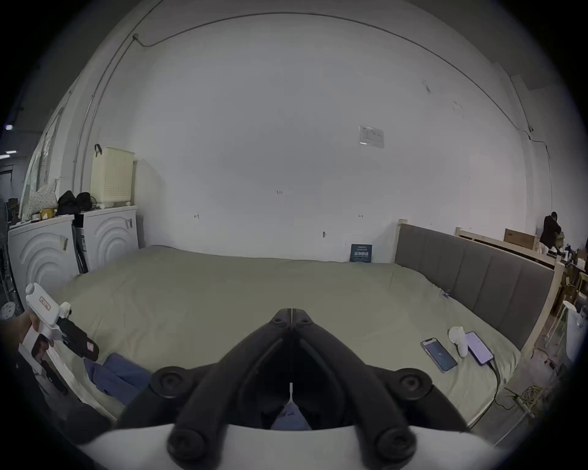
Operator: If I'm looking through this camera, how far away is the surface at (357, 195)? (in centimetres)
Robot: Around 120.1cm.
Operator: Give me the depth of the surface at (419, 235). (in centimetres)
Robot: It's 92.2cm away.
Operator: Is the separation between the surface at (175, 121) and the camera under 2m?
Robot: Yes
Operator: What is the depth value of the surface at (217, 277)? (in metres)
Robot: Roughly 0.795m.
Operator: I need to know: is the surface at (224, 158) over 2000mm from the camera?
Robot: No
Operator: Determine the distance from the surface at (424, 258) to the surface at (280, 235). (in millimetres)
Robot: Straight line: 966mm.
